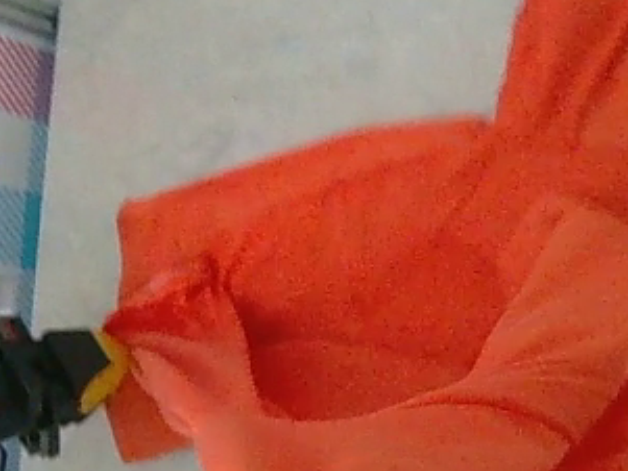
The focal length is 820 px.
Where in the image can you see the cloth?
[503, 326]

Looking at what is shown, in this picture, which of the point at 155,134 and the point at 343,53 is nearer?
the point at 343,53

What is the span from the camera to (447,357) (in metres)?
0.44

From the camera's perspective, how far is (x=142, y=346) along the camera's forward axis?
607mm

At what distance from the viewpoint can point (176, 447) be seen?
614 millimetres

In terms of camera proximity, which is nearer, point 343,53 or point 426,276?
point 426,276

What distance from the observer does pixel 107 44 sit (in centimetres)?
81.2

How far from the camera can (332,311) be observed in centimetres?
51.3

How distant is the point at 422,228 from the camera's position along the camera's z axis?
1.555ft

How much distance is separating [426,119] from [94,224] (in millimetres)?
392

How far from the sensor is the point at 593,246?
350 millimetres

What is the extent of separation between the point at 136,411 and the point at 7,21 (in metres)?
0.53

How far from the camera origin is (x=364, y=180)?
518 millimetres

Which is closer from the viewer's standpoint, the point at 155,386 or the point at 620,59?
the point at 620,59

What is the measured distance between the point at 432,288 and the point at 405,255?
0.03m

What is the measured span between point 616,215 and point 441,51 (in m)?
0.16

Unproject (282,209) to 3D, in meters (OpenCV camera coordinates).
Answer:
(-0.022, -0.017, 0.570)

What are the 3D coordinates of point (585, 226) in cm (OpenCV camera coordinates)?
(11.8, -0.3, 36.6)
